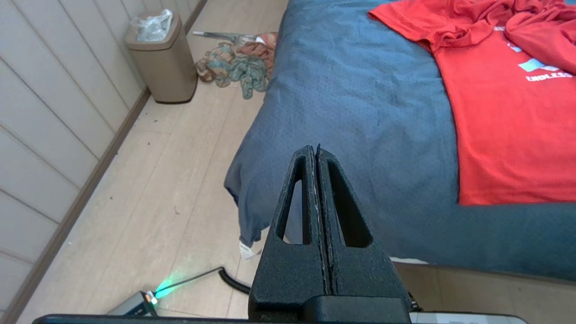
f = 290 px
From the camera's viewpoint, the farther of the garment at column 499, row 117 and the surface at column 336, row 47 is the surface at column 336, row 47.
The distance from the camera to the surface at column 140, row 252 is 0.936 m.
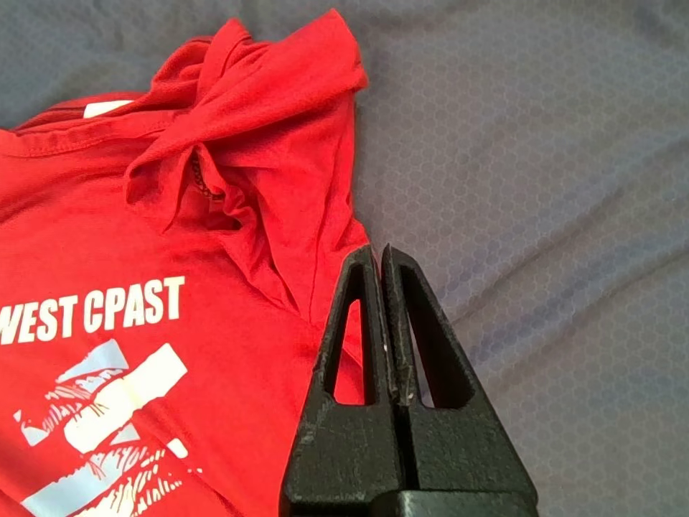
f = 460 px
From the camera's viewpoint, the farther of the dark blue-grey sheet at column 597, row 216 and the small white neck label at column 106, row 108 is the small white neck label.
The distance from the camera to the surface at column 392, row 337 is 0.096 m.
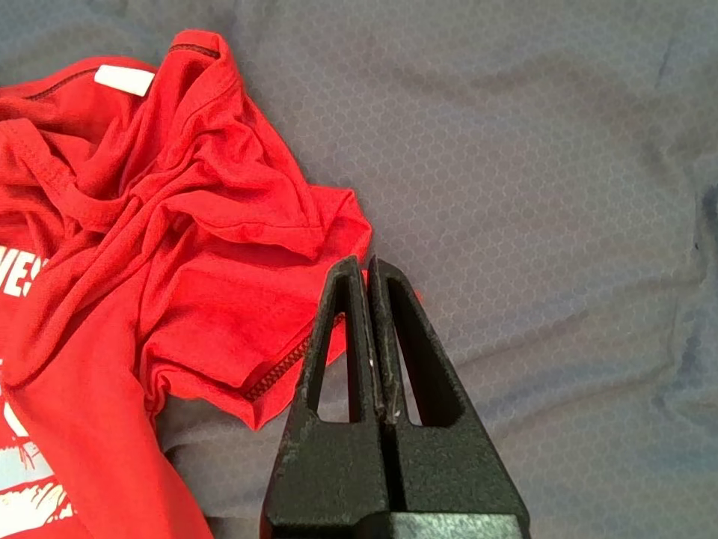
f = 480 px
From the camera's viewpoint, the farther of the bunched sleeve at column 234, row 299 and the surface at column 463, row 433 is the bunched sleeve at column 234, row 299.
The distance from the camera to the surface at column 606, row 46 is 0.283 m.
